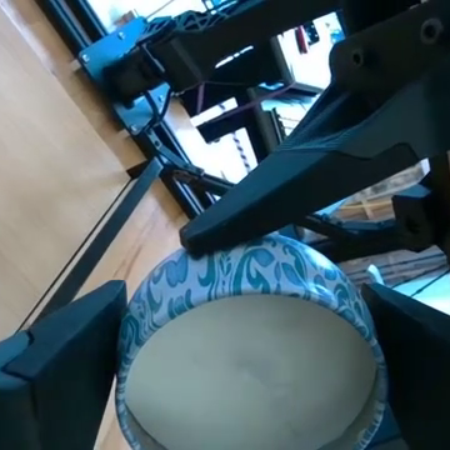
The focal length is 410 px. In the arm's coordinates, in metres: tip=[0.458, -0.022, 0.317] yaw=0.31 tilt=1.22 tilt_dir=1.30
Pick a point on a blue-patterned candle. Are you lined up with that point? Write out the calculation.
Blue-patterned candle: pixel (253, 338)
Spot straight below the gripper: (242, 299)
Error right in the image: about -0.010 m, ignoring height (the point only appears right of the landing spot because of the viewpoint)
Error up in the image: about -0.014 m
Image right, in the arm's axes = (cos(yaw), sin(yaw)) = (cos(0.31), sin(0.31)) = (0.952, 0.305)
Image up, in the arm's axes = (-sin(yaw), cos(yaw)) = (-0.305, 0.952)
Move = error right * image right + error up * image up = -0.010 * (0.952, 0.305) + (-0.014) * (-0.305, 0.952) = (-0.005, -0.016) m
Target = tip + move = (0.458, -0.022) + (-0.005, -0.016) = (0.453, -0.038) m
Length of the move = sqrt((-0.005)^2 + (-0.016)^2) = 0.017 m
Lined up (within 0.02 m)? 0.017 < 0.02, so yes
